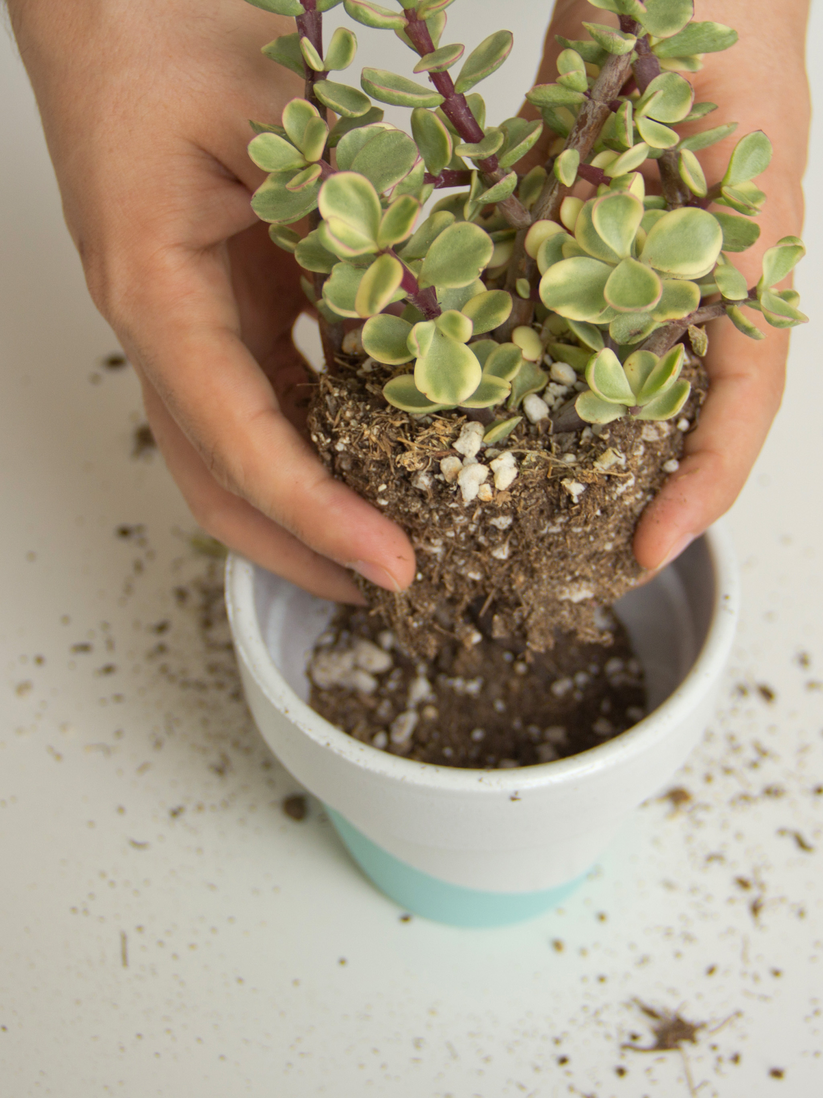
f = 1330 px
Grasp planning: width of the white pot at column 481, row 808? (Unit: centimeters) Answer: 8.8 cm
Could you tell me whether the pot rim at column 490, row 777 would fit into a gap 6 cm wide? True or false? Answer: false
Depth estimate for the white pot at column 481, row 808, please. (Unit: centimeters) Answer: 26.2 cm
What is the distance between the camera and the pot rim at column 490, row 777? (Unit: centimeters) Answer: 25.8 cm
